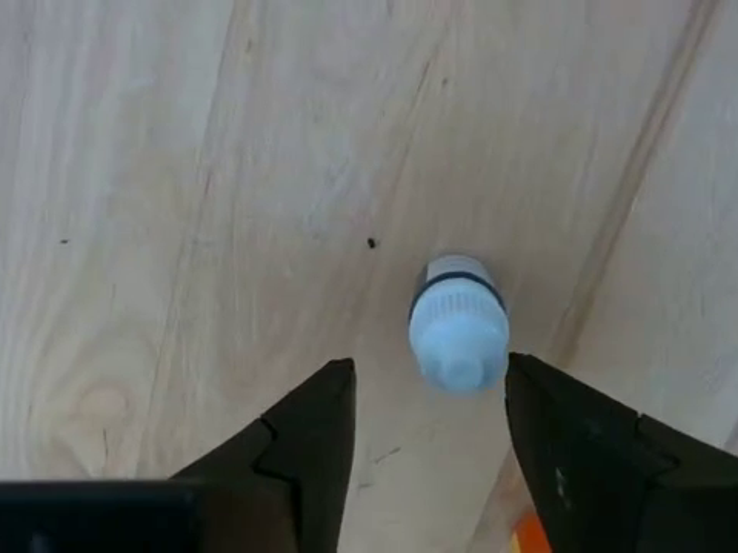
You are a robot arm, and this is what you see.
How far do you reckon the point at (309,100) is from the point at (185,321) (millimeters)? 62 mm
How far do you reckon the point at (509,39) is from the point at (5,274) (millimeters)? 136 mm
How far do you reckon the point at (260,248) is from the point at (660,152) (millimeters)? 91 mm
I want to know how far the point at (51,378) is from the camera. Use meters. 0.135 m
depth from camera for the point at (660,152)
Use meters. 0.103 m
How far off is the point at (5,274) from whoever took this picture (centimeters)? 13.0 cm
